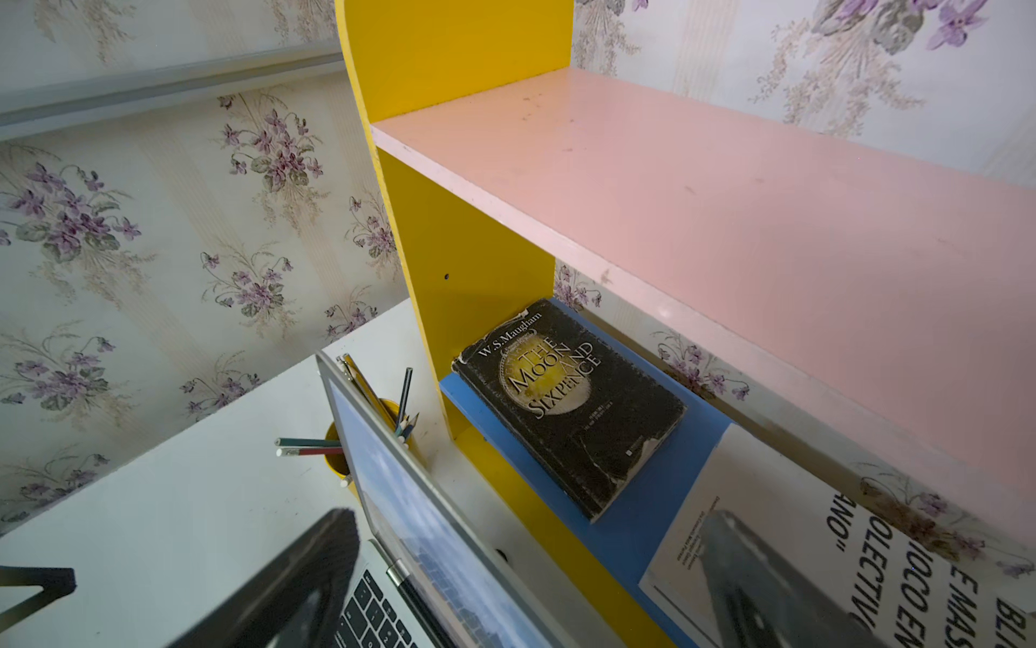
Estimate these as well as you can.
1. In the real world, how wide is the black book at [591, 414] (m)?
0.147 metres
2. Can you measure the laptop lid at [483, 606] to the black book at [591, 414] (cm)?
Approximately 23.9 centimetres.
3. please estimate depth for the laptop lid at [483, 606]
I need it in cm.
The camera is 15.6 centimetres from the laptop lid at [483, 606].
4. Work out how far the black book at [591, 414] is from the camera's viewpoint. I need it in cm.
Somewhere near 37.6 centimetres.
